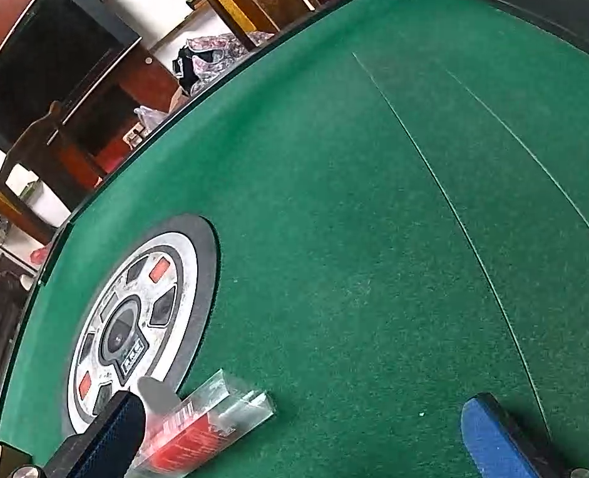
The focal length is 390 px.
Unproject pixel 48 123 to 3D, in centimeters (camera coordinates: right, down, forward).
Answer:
(-82.1, -41.2, 106.3)

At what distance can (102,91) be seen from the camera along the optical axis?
2036 mm

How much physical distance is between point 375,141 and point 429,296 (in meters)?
0.121

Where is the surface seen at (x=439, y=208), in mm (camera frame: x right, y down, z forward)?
(69, -16, 175)

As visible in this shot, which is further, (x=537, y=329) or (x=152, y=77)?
(x=152, y=77)

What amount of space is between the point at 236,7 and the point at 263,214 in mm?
1980

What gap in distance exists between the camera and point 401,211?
0.189m

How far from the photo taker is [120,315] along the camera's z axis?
0.313 meters

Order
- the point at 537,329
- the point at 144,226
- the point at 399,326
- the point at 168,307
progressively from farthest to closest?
the point at 144,226 → the point at 168,307 → the point at 399,326 → the point at 537,329

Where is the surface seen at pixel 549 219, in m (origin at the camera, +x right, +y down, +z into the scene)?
(0.106, -0.011, 0.135)

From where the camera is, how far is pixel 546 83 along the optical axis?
6.99 inches

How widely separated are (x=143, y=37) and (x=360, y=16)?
199.5cm

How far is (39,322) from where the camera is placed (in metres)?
0.503

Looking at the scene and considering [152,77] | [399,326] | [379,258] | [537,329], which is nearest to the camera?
[537,329]

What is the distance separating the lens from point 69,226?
26.71 inches

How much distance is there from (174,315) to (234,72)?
425mm

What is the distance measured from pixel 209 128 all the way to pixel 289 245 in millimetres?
289

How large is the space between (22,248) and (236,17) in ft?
8.147

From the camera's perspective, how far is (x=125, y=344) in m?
0.280

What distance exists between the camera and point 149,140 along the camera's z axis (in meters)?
0.611

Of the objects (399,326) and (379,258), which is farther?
(379,258)

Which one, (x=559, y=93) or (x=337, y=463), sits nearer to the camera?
(x=337, y=463)

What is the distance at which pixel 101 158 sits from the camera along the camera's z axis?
236.4 centimetres
